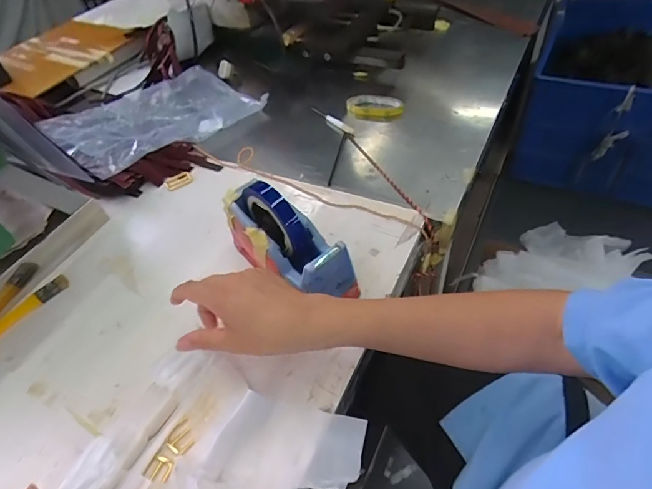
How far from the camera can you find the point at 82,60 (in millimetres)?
981

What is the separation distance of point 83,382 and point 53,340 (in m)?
0.09

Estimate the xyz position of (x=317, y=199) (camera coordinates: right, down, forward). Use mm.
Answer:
(-14, -72, 664)

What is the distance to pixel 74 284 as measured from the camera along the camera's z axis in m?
0.60

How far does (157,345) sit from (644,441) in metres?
0.48

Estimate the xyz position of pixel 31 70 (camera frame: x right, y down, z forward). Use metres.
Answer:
(-0.686, -0.406, 0.969)

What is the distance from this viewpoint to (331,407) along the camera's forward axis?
441 millimetres

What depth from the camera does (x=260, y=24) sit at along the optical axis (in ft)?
3.19

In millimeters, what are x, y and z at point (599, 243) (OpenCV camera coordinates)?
(655, -2, 995)

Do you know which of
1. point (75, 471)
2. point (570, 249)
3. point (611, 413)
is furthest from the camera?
point (570, 249)

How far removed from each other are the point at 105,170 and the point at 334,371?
0.52 metres

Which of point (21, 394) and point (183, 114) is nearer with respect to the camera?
point (21, 394)

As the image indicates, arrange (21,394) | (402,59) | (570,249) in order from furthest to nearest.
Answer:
(570,249) > (402,59) > (21,394)

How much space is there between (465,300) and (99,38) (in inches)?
50.28

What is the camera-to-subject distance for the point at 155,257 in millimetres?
613

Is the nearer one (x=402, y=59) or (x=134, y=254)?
(x=134, y=254)

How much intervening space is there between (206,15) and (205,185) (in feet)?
1.95

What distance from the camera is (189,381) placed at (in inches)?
18.01

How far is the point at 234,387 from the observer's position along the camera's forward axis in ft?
1.52

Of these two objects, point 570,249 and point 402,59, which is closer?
point 402,59

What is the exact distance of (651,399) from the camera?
0.877ft

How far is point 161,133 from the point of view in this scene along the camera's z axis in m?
0.83
